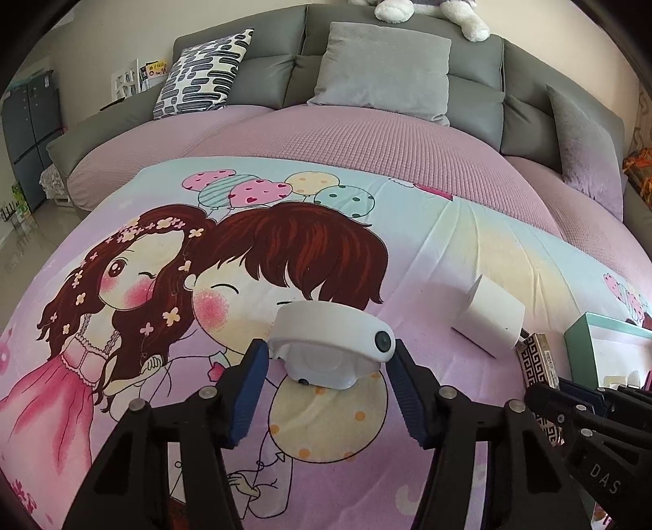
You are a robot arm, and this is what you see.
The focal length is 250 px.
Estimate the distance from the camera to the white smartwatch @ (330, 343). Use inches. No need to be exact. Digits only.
4

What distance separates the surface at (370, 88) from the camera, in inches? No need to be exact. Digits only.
21

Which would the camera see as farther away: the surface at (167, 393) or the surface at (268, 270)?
surface at (268, 270)

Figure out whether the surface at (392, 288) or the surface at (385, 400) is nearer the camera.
surface at (385, 400)

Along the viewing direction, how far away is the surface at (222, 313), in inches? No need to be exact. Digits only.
6

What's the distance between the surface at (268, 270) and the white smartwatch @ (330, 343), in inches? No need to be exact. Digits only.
3

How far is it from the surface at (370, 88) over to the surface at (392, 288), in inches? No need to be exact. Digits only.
26

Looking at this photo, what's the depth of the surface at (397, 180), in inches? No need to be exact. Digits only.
11

